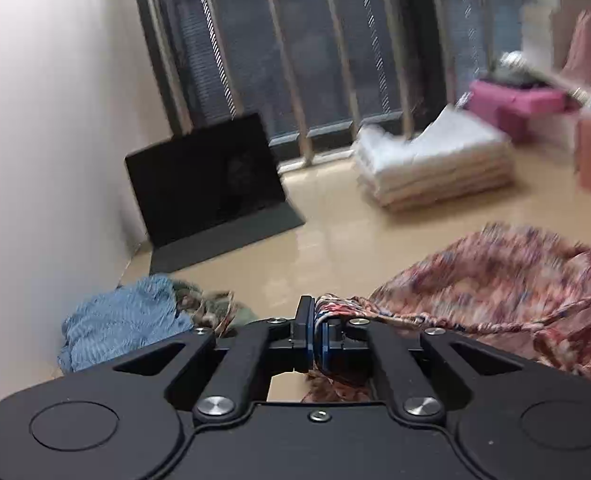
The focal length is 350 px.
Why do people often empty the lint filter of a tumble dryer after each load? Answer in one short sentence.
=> They do it to keep air flowing well and to reduce the risk of fire.
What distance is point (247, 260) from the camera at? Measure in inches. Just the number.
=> 21
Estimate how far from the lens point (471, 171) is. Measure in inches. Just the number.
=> 21
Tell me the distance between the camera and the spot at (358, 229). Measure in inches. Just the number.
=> 21
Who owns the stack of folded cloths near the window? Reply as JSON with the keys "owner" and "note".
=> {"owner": null, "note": "I can't tell who owns the stack from a photo."}
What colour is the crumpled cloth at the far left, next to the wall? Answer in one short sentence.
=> The crumpled cloth next to the wall is blue.
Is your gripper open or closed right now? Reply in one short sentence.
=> My gripper is closed, with patterned fabric at its fingertips.
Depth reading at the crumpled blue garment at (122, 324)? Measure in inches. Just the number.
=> 14
